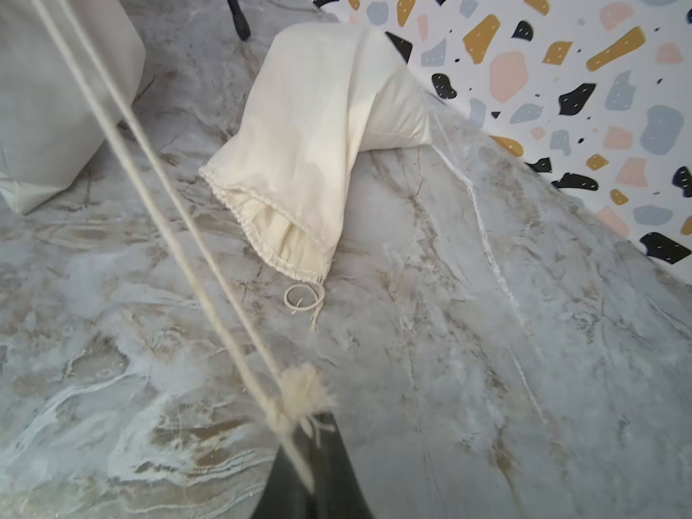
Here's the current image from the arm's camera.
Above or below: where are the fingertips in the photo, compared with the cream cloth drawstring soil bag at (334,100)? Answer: below
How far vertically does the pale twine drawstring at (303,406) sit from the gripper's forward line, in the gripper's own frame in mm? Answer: up 10 mm
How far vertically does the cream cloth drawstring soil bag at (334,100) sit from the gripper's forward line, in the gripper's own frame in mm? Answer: up 90 mm
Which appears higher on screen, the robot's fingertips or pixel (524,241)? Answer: pixel (524,241)
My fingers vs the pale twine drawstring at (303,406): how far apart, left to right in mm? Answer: left 4 mm
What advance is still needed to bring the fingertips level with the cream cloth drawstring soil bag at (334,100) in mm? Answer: 234 mm
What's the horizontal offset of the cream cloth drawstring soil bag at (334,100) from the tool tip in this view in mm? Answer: right 18 mm
